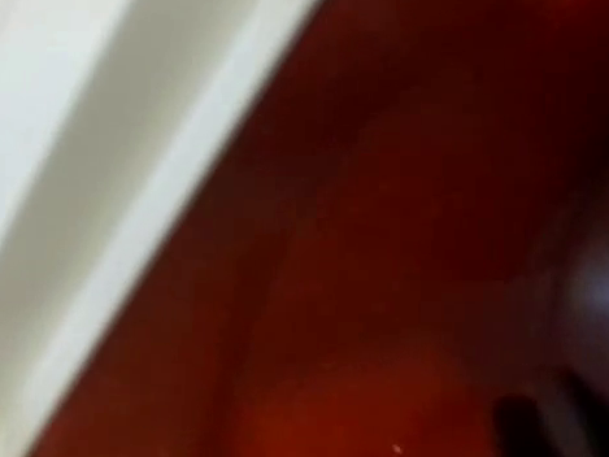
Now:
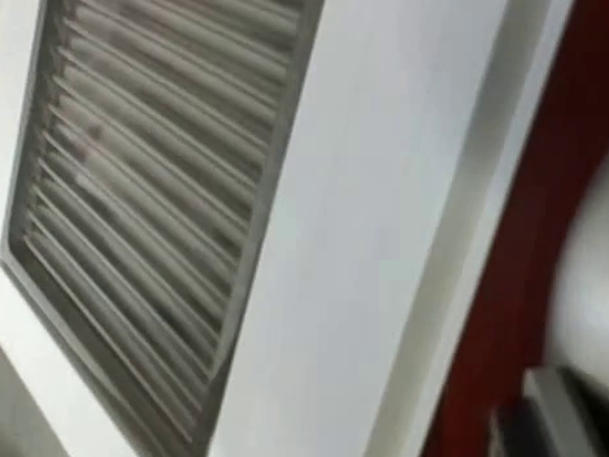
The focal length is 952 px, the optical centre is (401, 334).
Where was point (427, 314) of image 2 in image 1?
out of view
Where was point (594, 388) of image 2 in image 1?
on the gripper
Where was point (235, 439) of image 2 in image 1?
out of view
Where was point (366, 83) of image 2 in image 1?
out of view
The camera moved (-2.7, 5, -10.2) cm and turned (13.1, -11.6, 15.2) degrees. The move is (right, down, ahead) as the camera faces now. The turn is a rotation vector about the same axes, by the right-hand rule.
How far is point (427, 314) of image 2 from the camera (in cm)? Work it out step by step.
Match in image 1: out of view, so can't triangulate
Depth ≈ 20.5 cm
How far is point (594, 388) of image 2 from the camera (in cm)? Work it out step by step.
Match in image 1: it moves with the camera, so can't triangulate
Depth ≈ 15.2 cm
